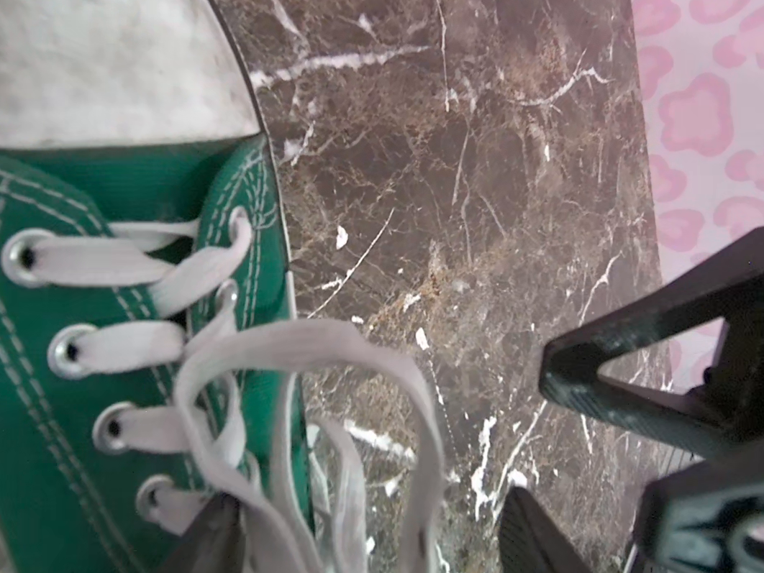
[request] Looking from the bottom of the picture upward, is the sneaker seen later than the scuffed white toe cap near column 78, row 48?
A. yes
B. no
[reply] B. no
[request] Plotting raw top-origin pixel (x, y) centers on a standard y-up chart, which point sits nearer the chart's top, the scuffed white toe cap near column 78, row 48 or the sneaker?
A. the sneaker
B. the scuffed white toe cap
[reply] A. the sneaker
[request] Is the left half of the image free of the sneaker?
A. no
B. yes
[reply] A. no
